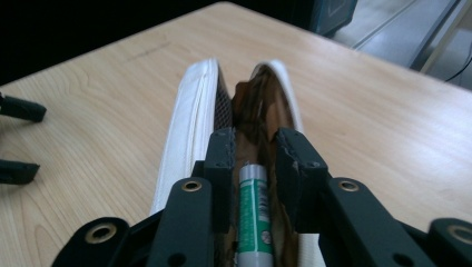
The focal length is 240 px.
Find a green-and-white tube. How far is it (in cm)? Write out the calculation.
Position in the image: (254, 214)
Opposite edges: (239, 215), (268, 215)
Span in pixels = 268 - 239 = 29 px
True span ≈ 2.2 cm
Distance = focal length × true span / span in pixels = 240 × 2.2 / 29 = 18.2 cm
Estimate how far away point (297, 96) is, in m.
0.324
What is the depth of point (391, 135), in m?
0.274
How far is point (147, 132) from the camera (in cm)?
28.5
